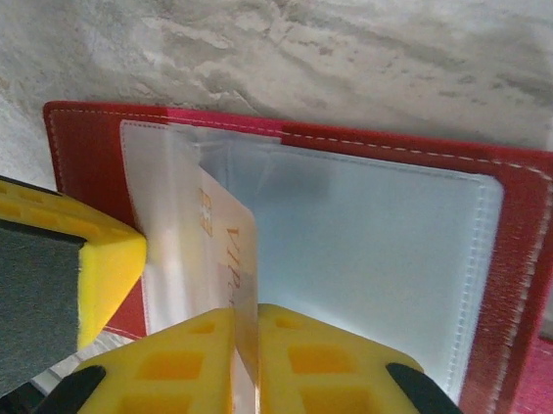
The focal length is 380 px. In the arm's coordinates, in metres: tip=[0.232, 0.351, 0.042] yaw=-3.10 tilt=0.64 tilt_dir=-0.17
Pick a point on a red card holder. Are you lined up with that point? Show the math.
Red card holder: at (84, 129)
Where the gripper would land if lowered straight down: (289, 283)
Error right in the image ~ -0.087 m
Error up in the image ~ 0.038 m
Image right, in the arm's axes = (cos(yaw), sin(yaw)) = (cos(-3.10), sin(-3.10)) = (-0.999, -0.042)
Image up, in the arm's axes = (-sin(yaw), cos(yaw)) = (0.042, -0.999)
Move = error right * image right + error up * image up = -0.087 * (-0.999, -0.042) + 0.038 * (0.042, -0.999) = (0.089, -0.034) m
Goal = tip + move = (0.232, 0.351) + (0.089, -0.034) = (0.321, 0.317) m
Distance to move = sqrt(0.089**2 + (-0.034)**2) = 0.095 m
Lined up (within 0.02 m)? 0.095 >= 0.02, so no
